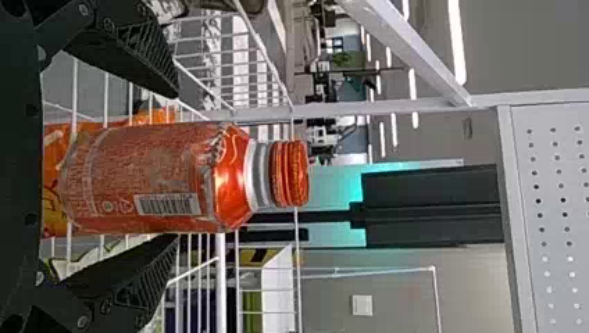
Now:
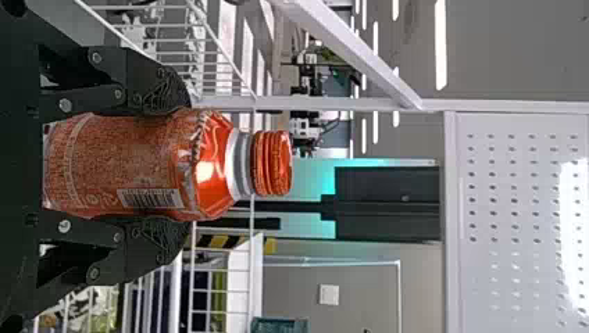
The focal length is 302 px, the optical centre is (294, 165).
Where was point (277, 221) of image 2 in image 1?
[304, 232]
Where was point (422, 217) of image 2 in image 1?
[458, 219]
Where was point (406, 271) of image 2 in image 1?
[443, 277]
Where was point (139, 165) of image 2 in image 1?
moved
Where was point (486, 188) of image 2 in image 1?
[553, 187]
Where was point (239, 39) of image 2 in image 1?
[253, 52]
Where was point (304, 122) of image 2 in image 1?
[322, 130]
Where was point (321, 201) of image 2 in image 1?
[350, 209]
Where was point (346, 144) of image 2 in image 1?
[365, 150]
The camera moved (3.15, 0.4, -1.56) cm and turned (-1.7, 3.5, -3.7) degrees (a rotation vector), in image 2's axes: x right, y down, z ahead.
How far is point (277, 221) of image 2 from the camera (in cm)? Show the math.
In image 1: (304, 232)
Lens distortion: small
Without the rotation = (304, 232) rotated by (1.7, -3.5, 3.7) degrees = (282, 223)
Parallax in x = 282 - 277 = 5 px, too small to triangulate
Depth by eye ≈ 154.9 cm
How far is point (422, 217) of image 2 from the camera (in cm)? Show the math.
In image 1: (458, 219)
Lens distortion: small
Without the rotation = (458, 219) rotated by (1.7, -3.5, 3.7) degrees = (431, 218)
Parallax in x = 431 - 422 = 9 px, too small to triangulate
Depth by eye ≈ 129.5 cm
